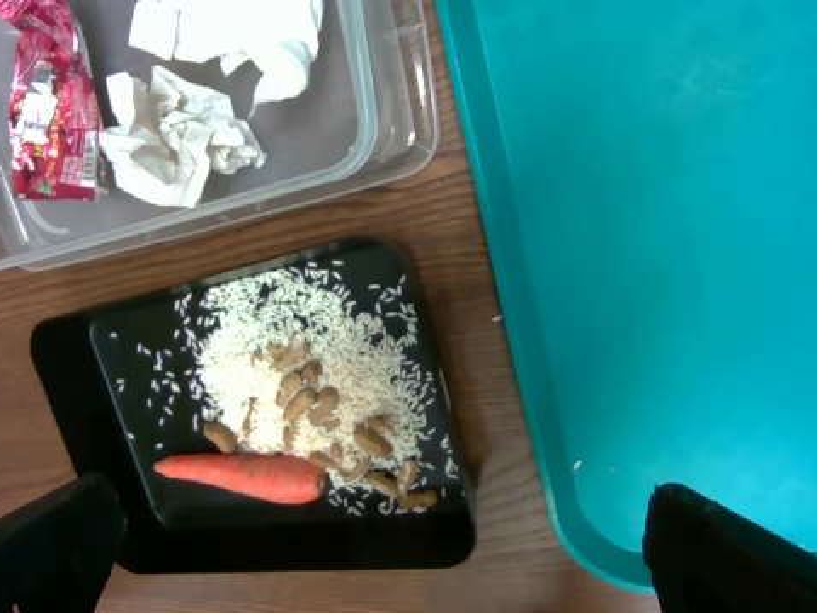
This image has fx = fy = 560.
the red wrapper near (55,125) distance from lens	33 centimeters
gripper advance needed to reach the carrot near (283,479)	19 centimeters
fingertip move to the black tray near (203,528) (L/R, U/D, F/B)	Left 13 centimeters, down 25 centimeters and forward 22 centimeters
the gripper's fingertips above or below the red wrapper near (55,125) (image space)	Below
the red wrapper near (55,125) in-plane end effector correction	Left 20 centimeters and up 3 centimeters
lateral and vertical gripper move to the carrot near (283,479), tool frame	Left 6 centimeters and down 18 centimeters
